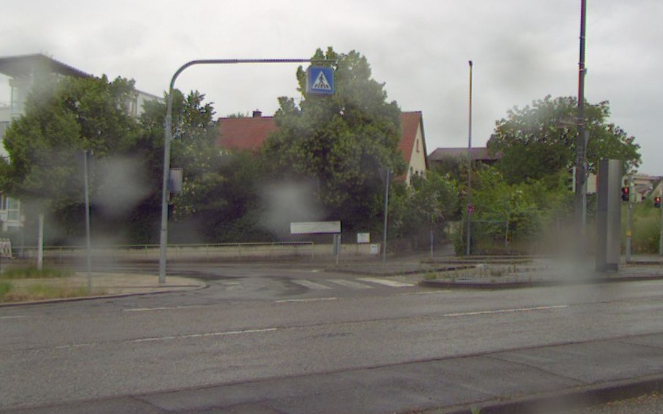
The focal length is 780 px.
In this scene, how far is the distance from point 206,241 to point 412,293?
34073 millimetres

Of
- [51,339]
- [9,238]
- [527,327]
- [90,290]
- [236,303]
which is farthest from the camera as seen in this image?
[9,238]

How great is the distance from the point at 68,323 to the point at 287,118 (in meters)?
34.0

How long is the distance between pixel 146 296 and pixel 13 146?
48.3 feet

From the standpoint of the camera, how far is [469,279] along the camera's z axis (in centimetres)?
1752

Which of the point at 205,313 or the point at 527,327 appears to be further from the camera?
the point at 205,313

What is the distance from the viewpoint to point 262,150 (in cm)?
4490

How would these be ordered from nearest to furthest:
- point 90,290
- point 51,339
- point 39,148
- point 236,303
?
point 51,339
point 236,303
point 90,290
point 39,148

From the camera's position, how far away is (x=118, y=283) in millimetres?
16116

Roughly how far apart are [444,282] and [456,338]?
782 centimetres

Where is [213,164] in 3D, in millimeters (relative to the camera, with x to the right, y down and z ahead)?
(-7394, -2567, 48042)

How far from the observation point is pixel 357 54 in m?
44.0

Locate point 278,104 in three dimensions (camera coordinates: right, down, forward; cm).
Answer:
(-312, -572, 4522)

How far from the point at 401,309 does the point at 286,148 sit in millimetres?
30828

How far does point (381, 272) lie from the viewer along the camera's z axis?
22.4 m

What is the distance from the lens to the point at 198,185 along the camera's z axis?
47183 millimetres

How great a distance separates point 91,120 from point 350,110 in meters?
16.4

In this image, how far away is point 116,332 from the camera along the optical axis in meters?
9.23

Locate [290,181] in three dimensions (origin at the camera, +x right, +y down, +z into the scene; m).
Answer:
(-2.47, -1.43, 45.79)

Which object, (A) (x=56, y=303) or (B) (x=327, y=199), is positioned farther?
(B) (x=327, y=199)

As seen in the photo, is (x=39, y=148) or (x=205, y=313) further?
(x=39, y=148)

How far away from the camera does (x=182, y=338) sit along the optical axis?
28.8ft

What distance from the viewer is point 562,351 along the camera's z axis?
767cm
